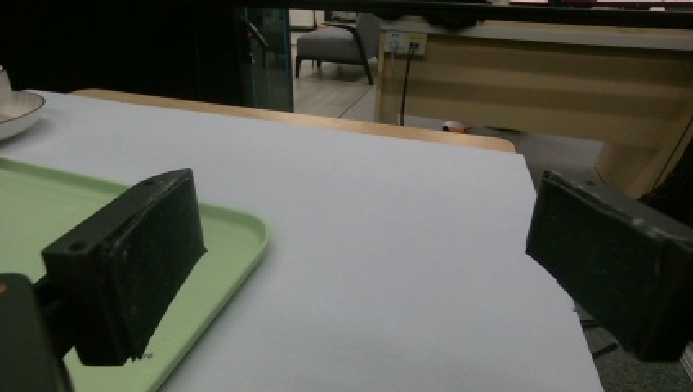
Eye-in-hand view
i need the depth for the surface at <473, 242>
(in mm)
275 mm
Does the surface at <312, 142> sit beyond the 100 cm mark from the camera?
no
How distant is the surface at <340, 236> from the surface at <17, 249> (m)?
0.235 m
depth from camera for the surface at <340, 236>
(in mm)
283 mm
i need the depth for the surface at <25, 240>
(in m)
0.263 m
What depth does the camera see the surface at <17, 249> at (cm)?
25.5 cm
